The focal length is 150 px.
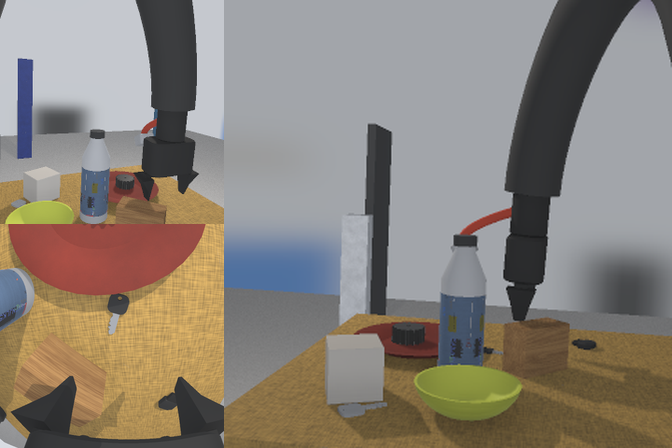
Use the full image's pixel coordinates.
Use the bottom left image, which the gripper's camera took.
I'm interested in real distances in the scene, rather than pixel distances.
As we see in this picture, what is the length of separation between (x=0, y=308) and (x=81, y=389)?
9.9 cm

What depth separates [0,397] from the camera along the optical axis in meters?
0.241

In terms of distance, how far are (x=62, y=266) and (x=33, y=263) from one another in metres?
0.029

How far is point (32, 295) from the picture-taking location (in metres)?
0.135

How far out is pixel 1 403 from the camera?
254 mm

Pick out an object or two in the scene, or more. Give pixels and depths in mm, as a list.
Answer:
- block (57, 369): 128 mm
- key (116, 309): 138 mm
- plug (168, 402): 185 mm

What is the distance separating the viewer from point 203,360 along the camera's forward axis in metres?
0.162

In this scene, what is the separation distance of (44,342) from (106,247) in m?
0.107

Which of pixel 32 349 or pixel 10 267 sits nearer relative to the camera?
pixel 10 267

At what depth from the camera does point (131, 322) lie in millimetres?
146

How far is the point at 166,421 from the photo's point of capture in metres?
0.227

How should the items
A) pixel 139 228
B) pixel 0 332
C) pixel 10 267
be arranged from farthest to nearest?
1. pixel 0 332
2. pixel 10 267
3. pixel 139 228

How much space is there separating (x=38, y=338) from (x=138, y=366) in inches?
4.97

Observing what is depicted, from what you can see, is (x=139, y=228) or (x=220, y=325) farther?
(x=220, y=325)

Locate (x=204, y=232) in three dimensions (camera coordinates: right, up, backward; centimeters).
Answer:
(8.7, 10.1, -9.7)

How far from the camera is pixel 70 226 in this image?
4.08 inches

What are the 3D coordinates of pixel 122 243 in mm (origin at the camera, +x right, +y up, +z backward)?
(8, 79, -109)

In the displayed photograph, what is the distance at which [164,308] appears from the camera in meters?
0.137
